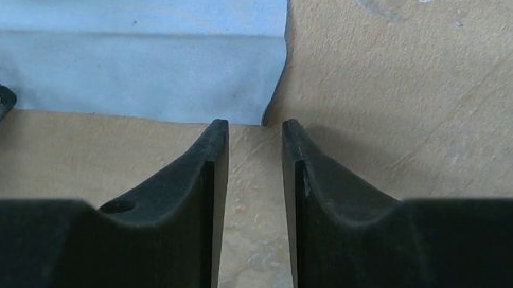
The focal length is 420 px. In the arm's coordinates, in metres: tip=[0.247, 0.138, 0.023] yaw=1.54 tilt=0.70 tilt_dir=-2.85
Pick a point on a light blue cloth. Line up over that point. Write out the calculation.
Light blue cloth: at (156, 22)
Spot straight below the gripper: (264, 117)
Offset right in the image ≈ -0.043 m
Offset up in the image ≈ 0.036 m
Image right, in the arm's axes = (cos(yaw), sin(yaw)) = (cos(1.54), sin(1.54)) = (0.031, 1.000)
Image up, in the arm's axes = (-sin(yaw), cos(yaw)) = (-1.000, 0.031)
Move = offset right · image right + offset up · image up = -0.043 · (0.031, 1.000) + 0.036 · (-1.000, 0.031) = (-0.037, -0.042) m
New position = tip + move = (0.247, 0.138) + (-0.037, -0.042) = (0.210, 0.096) m
Distance to move = √((-0.037)² + (-0.042)²) = 0.056 m
Lined up to begin with (within 0.02 m)? 0.056 ≥ 0.02, so no
